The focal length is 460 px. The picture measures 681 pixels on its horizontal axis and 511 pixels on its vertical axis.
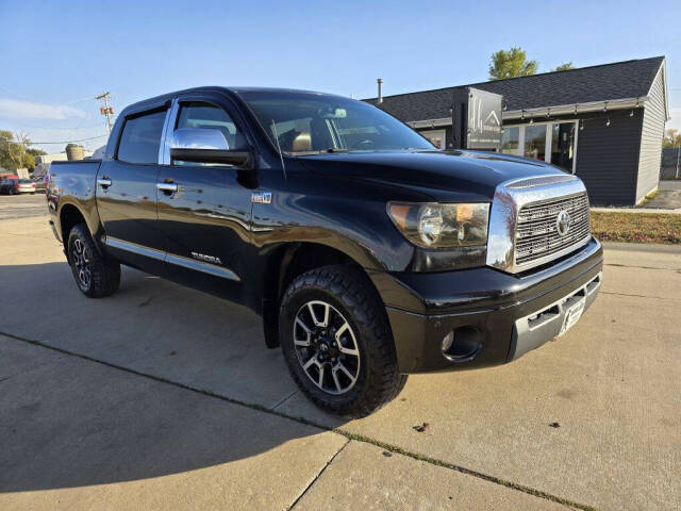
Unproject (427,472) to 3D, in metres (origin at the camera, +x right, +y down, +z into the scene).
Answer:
(0.39, 0.97, 2.05)

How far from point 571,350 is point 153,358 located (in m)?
2.95

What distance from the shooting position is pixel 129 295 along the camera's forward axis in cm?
488

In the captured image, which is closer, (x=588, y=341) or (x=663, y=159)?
(x=588, y=341)

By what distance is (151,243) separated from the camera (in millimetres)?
3613

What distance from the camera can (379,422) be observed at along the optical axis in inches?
96.2

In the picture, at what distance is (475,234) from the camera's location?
2100 mm

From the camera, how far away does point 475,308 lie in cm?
202

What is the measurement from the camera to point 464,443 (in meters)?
2.23

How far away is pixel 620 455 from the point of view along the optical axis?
6.92 ft

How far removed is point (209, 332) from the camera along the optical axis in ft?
12.4

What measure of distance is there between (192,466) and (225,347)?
1371 millimetres

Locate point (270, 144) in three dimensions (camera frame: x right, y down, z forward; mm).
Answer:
(-411, -655, 2701)

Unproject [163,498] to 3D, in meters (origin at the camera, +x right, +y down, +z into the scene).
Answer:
(-0.75, 1.03, 1.95)

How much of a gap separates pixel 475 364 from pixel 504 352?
14cm

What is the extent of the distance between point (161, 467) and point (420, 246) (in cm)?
157

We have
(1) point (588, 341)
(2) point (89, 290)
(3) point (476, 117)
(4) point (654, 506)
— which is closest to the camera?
(4) point (654, 506)

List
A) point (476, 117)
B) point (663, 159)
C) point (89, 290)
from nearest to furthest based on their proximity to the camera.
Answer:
point (89, 290) < point (476, 117) < point (663, 159)

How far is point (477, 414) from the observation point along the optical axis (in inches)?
97.5

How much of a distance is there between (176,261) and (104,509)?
5.93ft

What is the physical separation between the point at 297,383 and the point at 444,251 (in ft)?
3.89

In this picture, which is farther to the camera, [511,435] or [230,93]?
[230,93]
